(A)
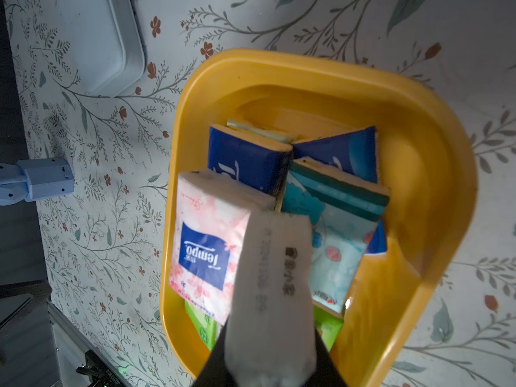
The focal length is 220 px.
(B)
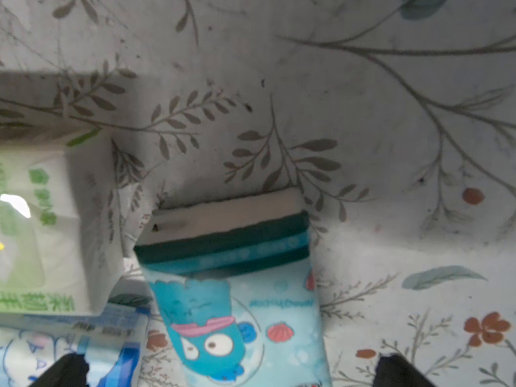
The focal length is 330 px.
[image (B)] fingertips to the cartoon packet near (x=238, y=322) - 1.4 cm
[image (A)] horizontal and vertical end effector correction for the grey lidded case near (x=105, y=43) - left 17.6 cm; up 11.4 cm
